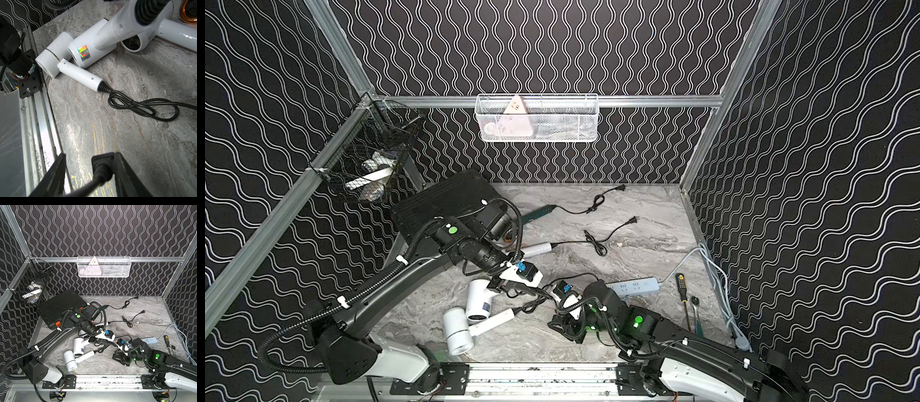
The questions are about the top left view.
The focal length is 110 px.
In camera coordinates, the black plug at pixel (102, 163) has a depth of 9 cm.
Measured left/right from the fingertips, the black plug at pixel (102, 163) sits 1 cm to the right.
